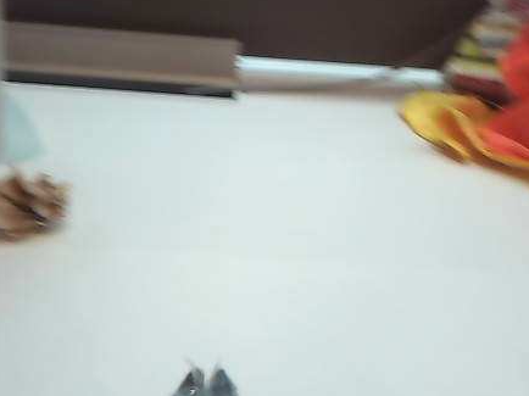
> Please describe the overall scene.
The photo shows a mostly empty white surface, slightly blurred, with a dark area beyond its far edge. A brown object resembling a pine cone and a pale blue item lie at the left, while yellow and red fabric-like material and a striped item are at the upper right. A long beige or grey bar-like object lies along the back, and the tips of the gripper appear at the bottom.
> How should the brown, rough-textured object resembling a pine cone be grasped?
Gently, to avoid breaking its scales.
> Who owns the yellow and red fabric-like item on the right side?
The photo does not show who owns the yellow and red item, so this cannot be determined.
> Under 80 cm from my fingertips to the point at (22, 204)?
Yes.
